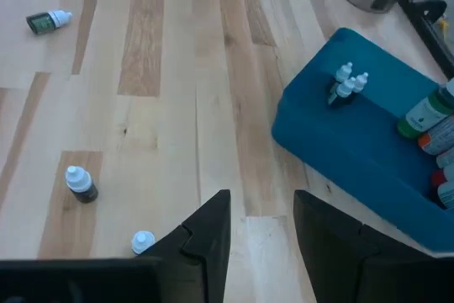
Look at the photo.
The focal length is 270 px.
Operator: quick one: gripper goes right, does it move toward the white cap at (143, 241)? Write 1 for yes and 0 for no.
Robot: 0
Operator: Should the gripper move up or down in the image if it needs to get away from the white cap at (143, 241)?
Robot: up
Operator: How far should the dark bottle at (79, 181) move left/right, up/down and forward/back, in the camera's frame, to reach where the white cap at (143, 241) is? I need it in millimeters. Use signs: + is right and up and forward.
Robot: 57, -41, -18
